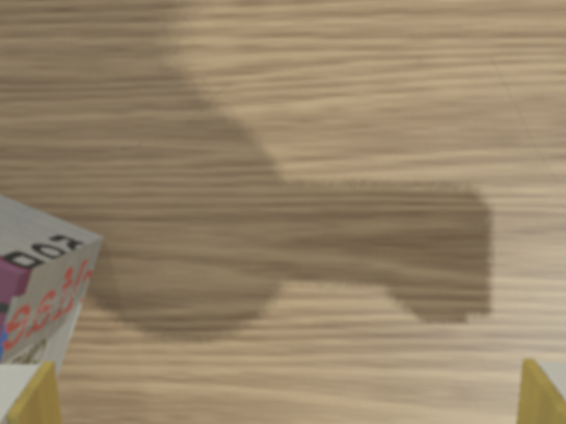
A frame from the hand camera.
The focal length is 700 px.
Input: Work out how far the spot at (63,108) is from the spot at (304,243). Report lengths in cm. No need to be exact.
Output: Somewhere around 7 cm.
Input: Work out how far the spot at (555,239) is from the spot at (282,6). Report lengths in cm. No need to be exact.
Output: Somewhere around 8 cm.
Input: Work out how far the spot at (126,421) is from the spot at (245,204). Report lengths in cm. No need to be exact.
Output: Somewhere around 7 cm.
